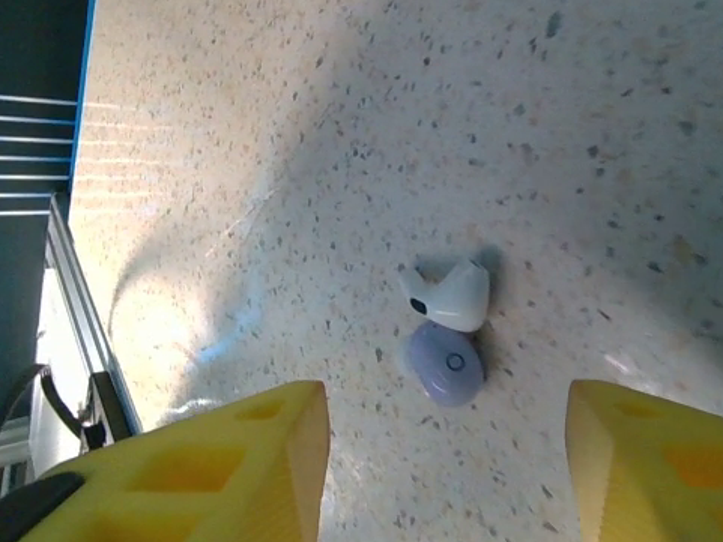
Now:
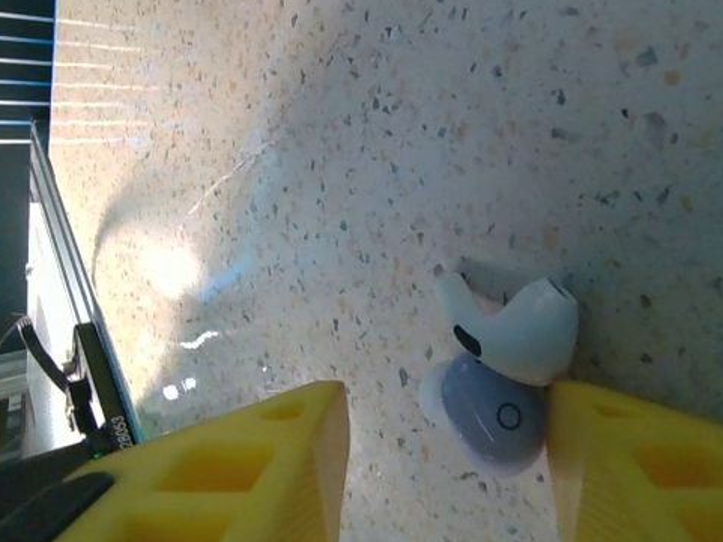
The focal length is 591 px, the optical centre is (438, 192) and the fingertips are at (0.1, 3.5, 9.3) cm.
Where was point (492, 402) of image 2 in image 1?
[443, 353]
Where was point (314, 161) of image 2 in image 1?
[311, 199]
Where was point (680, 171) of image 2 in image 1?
[540, 178]
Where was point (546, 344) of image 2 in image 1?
[471, 301]
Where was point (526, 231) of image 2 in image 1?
[457, 230]
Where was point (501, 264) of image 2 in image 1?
[442, 256]
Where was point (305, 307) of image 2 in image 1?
[304, 315]
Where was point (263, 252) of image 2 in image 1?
[270, 277]
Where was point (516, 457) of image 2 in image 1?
[459, 391]
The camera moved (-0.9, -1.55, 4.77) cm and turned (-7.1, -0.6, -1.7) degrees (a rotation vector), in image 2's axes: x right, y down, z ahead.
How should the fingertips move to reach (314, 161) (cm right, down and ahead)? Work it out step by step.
In image 1: (311, 199)
Lens distortion: small
Without the rotation = (311, 199) rotated by (7.1, 0.6, 1.7) degrees = (318, 122)
Disparity in y = 122 − 161 = -39 px
Pixels from centre = 122 − 192 = -70 px
Depth = (focal length × move down − pixels from centre × move ahead) ÷ disparity = (591 × (-1.55) − (-70) × 4.77) ÷ (-39) = (-916.05 − (-333.9)) ÷ (-39) = -582.15 ÷ (-39) = 14.9 cm
Right of the camera = (x − centre x) × depth ÷ focal length = (314 − 438) × 14.9 ÷ 591 = -3.1 cm
Down from the camera = (y − centre y) × depth ÷ focal length = (161 − 192) × 14.9 ÷ 591 = -0.8 cm
From the fingertips = (right, down, depth) − fingertips = (-3.1, -0.8, 14.9) − (0.1, 3.5, 9.3) = (-3.2, -4.3, 5.6) cm
Between the fingers? no
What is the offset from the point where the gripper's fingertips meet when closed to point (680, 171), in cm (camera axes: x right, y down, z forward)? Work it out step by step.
In image 1: (540, 178)
Lens distortion: small
Without the rotation = (540, 178) rotated by (7.1, 0.6, 1.7) degrees = (549, 107)
Disparity in x = 549 − 680 = -131 px
Pixels from centre = 549 − 438 = 111 px
Depth = (focal length × move right − pixels from centre × move ahead) ÷ disparity = (591 × (-0.9) − 111 × 4.77) ÷ (-131) = (-531.9 − 529.47) ÷ (-131) = -1061.37 ÷ (-131) = 8.1 cm
Right of the camera = (x − centre x) × depth ÷ focal length = (680 − 438) × 8.1 ÷ 591 = 3.3 cm
Down from the camera = (y − centre y) × depth ÷ focal length = (171 − 192) × 8.1 ÷ 591 = -0.3 cm
From the fingertips = (right, down, depth) − fingertips = (3.3, -0.3, 8.1) − (0.1, 3.5, 9.3) = (3.2, -3.8, -1.2) cm
Between the fingers? no
